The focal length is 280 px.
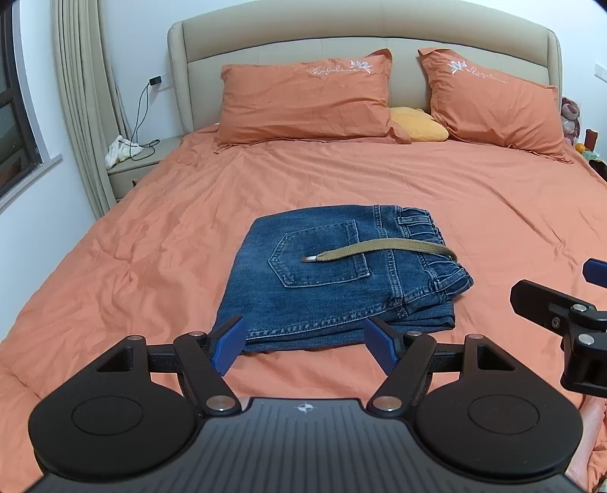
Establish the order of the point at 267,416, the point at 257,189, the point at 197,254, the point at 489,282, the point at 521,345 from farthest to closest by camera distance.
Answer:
the point at 257,189, the point at 197,254, the point at 489,282, the point at 521,345, the point at 267,416

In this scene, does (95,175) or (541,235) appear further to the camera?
(95,175)

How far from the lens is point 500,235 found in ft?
1.433

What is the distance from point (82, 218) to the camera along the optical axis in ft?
4.414

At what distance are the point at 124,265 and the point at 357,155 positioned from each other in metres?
0.655

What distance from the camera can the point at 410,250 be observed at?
344 millimetres

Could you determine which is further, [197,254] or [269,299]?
[197,254]

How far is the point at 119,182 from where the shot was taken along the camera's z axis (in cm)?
134.3

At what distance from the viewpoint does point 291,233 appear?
0.406 meters

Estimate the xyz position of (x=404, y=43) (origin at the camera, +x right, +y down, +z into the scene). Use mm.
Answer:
(447, -925, 939)

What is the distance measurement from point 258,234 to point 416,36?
121.4 cm

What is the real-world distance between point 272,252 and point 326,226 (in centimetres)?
8.6

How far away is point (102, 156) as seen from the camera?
1.271 meters

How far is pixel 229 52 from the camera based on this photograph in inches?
43.83

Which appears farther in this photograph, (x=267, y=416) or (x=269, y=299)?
(x=269, y=299)

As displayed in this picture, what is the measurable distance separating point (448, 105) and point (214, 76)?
1.100 m

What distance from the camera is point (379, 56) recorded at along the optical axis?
943 millimetres

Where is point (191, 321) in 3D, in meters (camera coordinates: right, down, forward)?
(-0.148, 0.091, 0.341)

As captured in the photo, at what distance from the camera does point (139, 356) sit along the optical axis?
7.6 cm

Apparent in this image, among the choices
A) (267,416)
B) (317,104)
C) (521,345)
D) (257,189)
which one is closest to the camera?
(267,416)

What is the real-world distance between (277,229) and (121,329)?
280 mm

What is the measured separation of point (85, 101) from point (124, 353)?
1.798 m

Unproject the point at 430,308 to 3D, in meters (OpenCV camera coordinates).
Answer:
(0.153, 0.069, 0.313)
